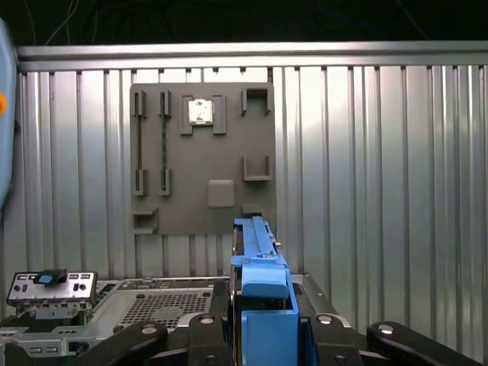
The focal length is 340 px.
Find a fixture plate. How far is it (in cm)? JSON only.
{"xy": [196, 171], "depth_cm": 48.1}
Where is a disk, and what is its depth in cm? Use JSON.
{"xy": [270, 336], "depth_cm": 11.8}
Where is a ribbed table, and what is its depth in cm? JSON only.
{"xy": [391, 171], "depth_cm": 49.7}
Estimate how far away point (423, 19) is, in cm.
132.7
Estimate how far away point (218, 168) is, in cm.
48.1
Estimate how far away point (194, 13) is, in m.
1.317
